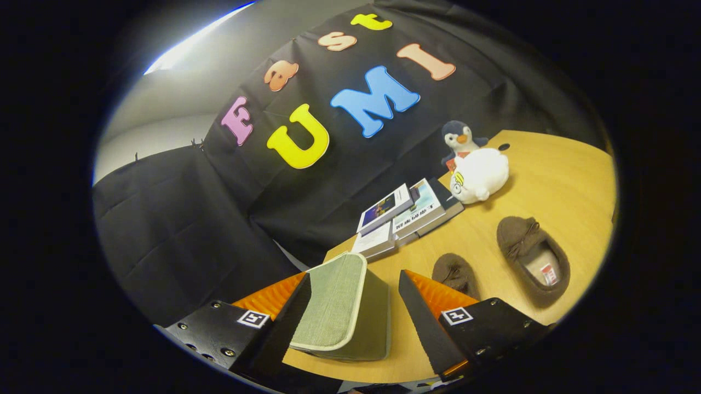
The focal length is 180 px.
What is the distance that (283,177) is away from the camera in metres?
0.935

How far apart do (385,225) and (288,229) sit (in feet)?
2.302

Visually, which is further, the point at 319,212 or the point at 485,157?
the point at 319,212

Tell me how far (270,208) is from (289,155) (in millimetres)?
402

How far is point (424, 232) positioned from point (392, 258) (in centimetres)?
13.2

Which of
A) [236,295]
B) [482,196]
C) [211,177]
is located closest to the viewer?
[482,196]

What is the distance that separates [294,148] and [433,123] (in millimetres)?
706

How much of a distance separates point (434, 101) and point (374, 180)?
54.4cm

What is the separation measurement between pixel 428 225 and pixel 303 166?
699 millimetres

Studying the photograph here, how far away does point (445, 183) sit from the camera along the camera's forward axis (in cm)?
66.9

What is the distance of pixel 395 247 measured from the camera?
0.556 metres

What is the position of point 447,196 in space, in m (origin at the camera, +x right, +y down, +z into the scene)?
(0.292, -0.026, 0.524)

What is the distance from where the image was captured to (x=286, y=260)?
1061 mm

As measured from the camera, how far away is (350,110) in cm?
74.1

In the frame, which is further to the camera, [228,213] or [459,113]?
[228,213]

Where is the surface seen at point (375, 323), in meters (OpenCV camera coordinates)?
(0.039, 0.278, 0.285)

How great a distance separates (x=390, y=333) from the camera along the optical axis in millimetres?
286

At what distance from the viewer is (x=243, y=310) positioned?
6.5cm

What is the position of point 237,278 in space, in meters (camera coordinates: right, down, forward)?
(-0.610, 0.442, 0.699)

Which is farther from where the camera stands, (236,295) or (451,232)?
(236,295)

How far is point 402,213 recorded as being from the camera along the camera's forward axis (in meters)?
0.584

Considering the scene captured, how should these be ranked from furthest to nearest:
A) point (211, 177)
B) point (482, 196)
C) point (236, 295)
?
point (211, 177) > point (236, 295) > point (482, 196)

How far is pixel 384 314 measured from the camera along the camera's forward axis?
12.98 inches
